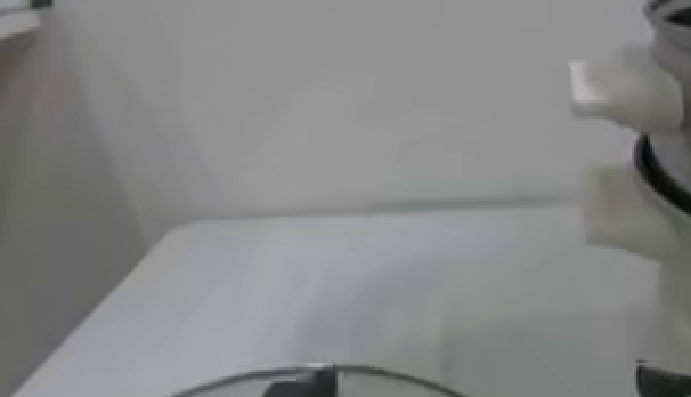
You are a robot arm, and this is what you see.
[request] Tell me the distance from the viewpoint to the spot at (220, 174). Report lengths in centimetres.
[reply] 74.5
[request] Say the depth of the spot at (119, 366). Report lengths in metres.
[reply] 0.525
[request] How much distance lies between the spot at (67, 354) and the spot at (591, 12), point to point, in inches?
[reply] 19.3
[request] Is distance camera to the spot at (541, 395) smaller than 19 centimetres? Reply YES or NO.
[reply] NO
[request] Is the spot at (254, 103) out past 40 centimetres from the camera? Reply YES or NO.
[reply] YES
